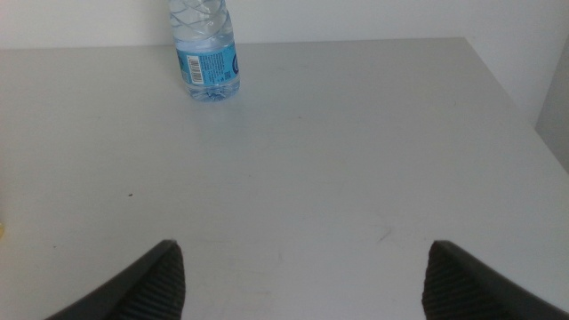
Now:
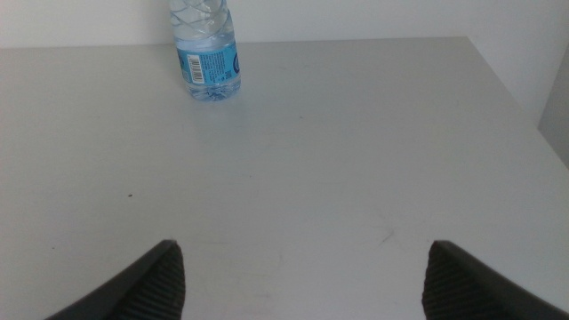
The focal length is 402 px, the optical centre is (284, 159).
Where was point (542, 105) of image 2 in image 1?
[540, 105]
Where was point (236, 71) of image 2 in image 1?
[236, 72]
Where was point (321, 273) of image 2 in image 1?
[320, 271]
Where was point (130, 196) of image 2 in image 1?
[130, 195]
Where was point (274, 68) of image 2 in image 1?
[273, 69]
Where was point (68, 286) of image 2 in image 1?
[68, 285]
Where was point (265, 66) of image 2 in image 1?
[264, 66]
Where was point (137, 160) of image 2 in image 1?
[137, 160]
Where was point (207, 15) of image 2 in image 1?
[206, 16]
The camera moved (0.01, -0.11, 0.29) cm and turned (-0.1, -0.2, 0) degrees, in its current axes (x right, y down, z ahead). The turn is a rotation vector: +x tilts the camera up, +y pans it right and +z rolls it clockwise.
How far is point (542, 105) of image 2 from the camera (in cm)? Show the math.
Same point in image 1: (540, 105)
Lens distortion: small
With the camera's turn undone = (540, 105) rotated by (0.1, 0.2, 0) degrees = (542, 104)
Parallax in y = 104 - 105 = -1 px, too small to triangulate
Depth by eye ≈ 63.6 cm
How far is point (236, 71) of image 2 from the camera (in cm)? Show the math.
Same point in image 1: (236, 72)
Lens distortion: small
With the camera's turn undone = (236, 72) rotated by (0.1, 0.2, 0) degrees = (237, 71)
Parallax in x = 237 - 236 = 1 px, too small to triangulate
Depth by eye ≈ 46.4 cm
